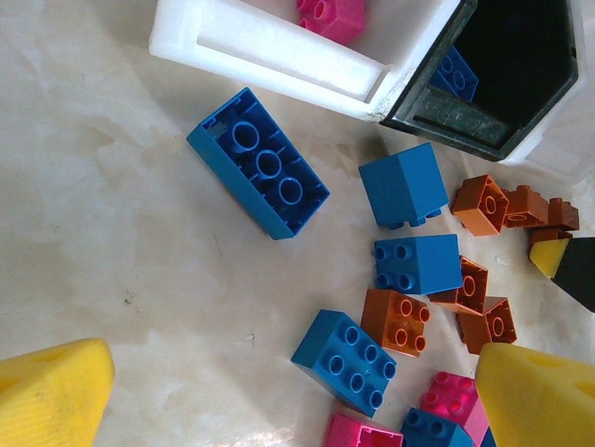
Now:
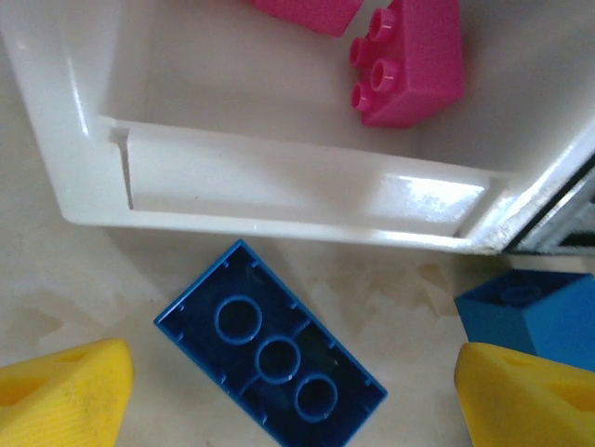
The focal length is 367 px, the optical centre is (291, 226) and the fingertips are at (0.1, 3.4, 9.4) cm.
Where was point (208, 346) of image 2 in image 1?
[228, 150]
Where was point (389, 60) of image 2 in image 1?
[326, 0]
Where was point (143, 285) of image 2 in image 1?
[169, 124]
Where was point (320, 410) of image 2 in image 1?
[293, 198]
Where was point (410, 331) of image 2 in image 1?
[334, 182]
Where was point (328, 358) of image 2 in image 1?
[295, 171]
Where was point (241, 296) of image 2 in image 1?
[246, 122]
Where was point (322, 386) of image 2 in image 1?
[292, 186]
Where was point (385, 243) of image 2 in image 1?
[327, 105]
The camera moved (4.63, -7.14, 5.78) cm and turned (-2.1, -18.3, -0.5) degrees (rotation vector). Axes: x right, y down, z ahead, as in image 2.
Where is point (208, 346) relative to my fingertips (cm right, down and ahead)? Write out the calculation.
Same point in image 1: (228, 150)
Lens distortion: small
Without the rotation = (228, 150) rotated by (2.1, 18.3, 0.5) degrees = (347, 136)
Disparity in y = 136 - 346 = -210 px
Pixels from centre = 136 - 226 = -90 px
Depth = (focal length · move down - pixels from centre · move ahead) / disparity = (367 · (-7.14) - (-90) · 5.78) / (-210) = (-2620.38 - (-520.2)) / (-210) = -2100.18 / (-210) = 10.0 cm
Right of the camera = (x - centre x) · depth / focal length = (208 - 291) · 10.0 / 367 = -2.3 cm
Down from the camera = (y - centre y) · depth / focal length = (346 - 226) · 10.0 / 367 = 3.3 cm
From the fingertips = (right, down, depth) - fingertips = (-2.3, 3.3, 10.0) - (0.1, 3.4, 9.4) = (-2.4, -0.1, 0.6) cm
Between the fingers? maybe
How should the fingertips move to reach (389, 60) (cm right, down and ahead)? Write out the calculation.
Same point in image 1: (326, 0)
Lens distortion: small
Without the rotation = (326, 0) rotated by (2.1, 18.3, 0.5) degrees = (457, -40)
Disparity in y = -40 - 60 = -100 px
Pixels from centre = -40 - 226 = -266 px
Depth = (focal length · move down - pixels from centre · move ahead) / disparity = (367 · (-7.14) - (-266) · 5.78) / (-100) = (-2620.38 - (-1537.48)) / (-100) = -1082.9 / (-100) = 10.8 cm
Right of the camera = (x - centre x) · depth / focal length = (389 - 291) · 10.8 / 367 = 2.9 cm
Down from the camera = (y - centre y) · depth / focal length = (60 - 226) · 10.8 / 367 = -4.9 cm
From the fingertips = (right, down, depth) - fingertips = (2.9, -4.9, 10.8) - (0.1, 3.4, 9.4) = (2.8, -8.3, 1.4) cm
Between the fingers? no
